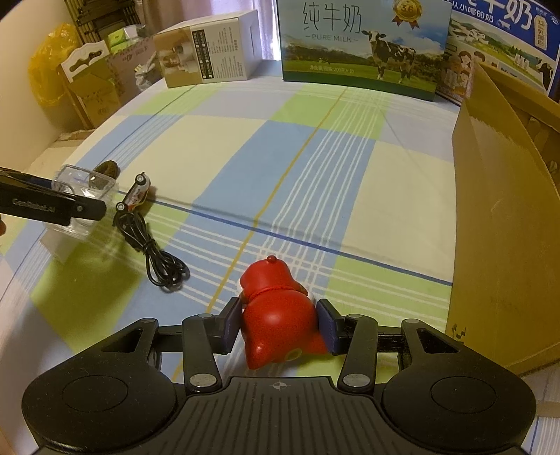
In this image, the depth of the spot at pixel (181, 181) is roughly 27.6 cm.
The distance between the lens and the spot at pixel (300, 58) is 36.6 cm.
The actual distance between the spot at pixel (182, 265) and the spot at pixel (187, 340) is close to 14.0 cm.
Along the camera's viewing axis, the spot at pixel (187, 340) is 7.7 cm out.
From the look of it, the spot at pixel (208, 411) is 4.7 cm from the camera.
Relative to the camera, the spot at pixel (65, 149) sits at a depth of 98.4 cm.
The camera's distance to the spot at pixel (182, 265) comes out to 20.8 cm.
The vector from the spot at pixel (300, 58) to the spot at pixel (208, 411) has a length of 47.7 cm.
